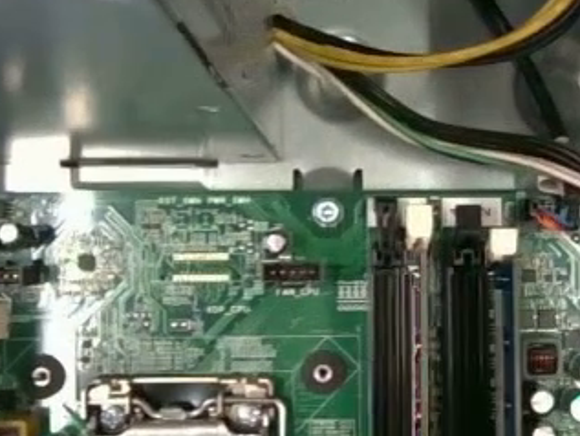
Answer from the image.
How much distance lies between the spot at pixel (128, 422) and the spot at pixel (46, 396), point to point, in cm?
2.4 centimeters

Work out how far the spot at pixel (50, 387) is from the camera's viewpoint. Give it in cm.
20.2 centimeters

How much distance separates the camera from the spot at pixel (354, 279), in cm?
19.8 centimeters

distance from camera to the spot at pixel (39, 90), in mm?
122 millimeters

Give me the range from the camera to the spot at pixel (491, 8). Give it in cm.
20.6 centimeters

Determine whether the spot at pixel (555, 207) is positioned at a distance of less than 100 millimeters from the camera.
no

